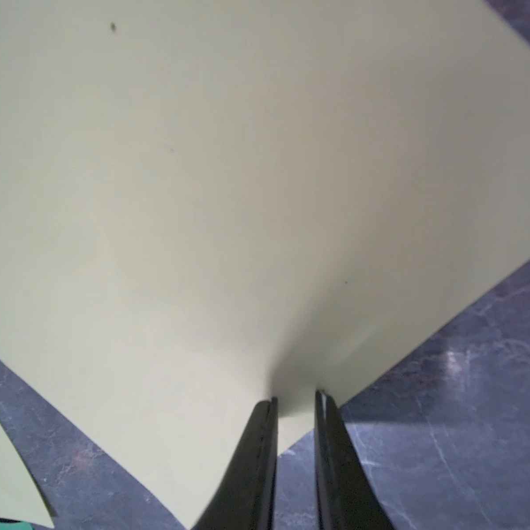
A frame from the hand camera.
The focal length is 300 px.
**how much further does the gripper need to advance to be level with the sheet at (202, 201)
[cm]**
Approx. 2.1 centimetres.

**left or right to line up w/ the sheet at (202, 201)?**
Left.

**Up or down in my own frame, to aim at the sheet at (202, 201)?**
Up.

